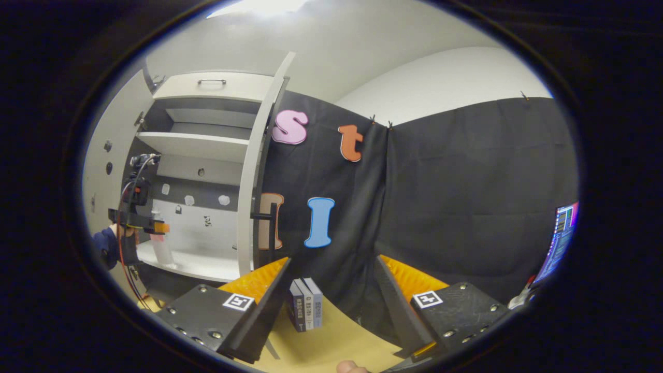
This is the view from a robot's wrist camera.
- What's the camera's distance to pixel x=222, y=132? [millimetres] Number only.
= 590
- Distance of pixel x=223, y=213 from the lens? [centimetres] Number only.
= 61
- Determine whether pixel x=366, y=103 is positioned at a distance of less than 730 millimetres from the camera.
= No.
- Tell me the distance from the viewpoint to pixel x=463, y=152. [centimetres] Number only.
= 65
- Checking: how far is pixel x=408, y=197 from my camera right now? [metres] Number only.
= 0.90
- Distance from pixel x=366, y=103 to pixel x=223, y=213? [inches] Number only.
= 72
